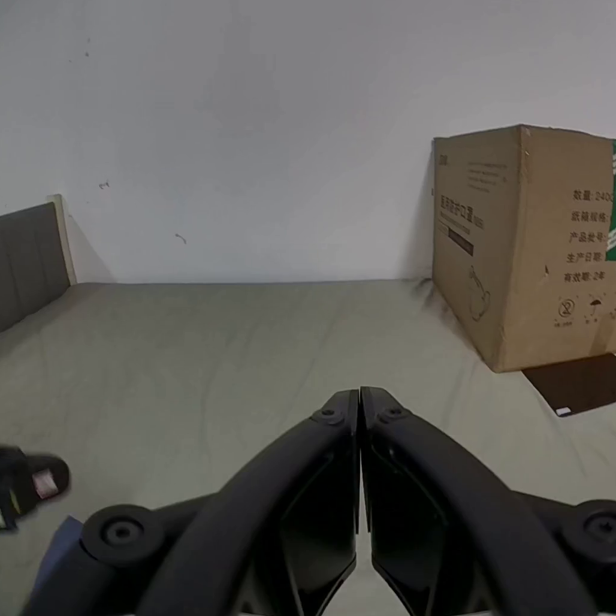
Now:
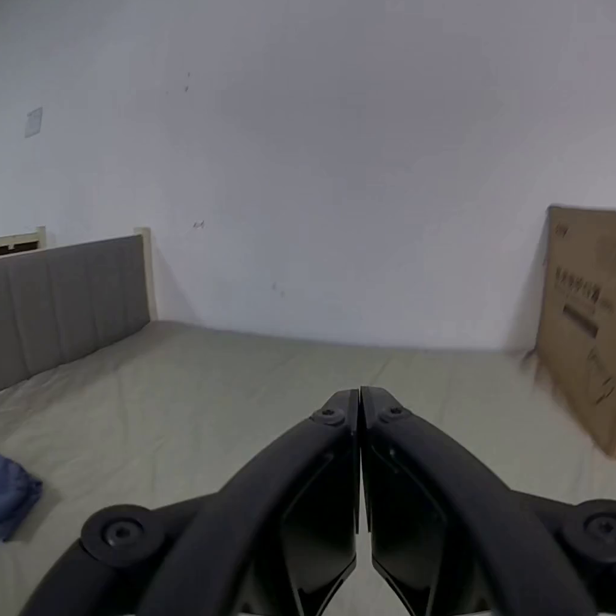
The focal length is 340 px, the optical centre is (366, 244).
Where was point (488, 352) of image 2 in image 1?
[384, 281]
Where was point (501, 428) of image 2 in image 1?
[383, 346]
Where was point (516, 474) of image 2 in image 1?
[392, 386]
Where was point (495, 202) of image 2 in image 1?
[379, 137]
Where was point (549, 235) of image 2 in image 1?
[435, 166]
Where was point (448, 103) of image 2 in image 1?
[331, 45]
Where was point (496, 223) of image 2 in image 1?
[381, 156]
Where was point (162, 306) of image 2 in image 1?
[79, 269]
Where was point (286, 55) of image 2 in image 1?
[178, 13]
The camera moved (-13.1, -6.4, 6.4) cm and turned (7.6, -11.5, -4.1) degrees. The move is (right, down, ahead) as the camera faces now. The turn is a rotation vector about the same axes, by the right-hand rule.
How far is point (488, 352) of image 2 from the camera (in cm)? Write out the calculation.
In image 1: (384, 281)
Lens distortion: too large to triangulate
Estimated depth ≈ 106.0 cm
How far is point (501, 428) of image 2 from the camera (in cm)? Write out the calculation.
In image 1: (383, 346)
Lens distortion: too large to triangulate
Estimated depth ≈ 64.7 cm
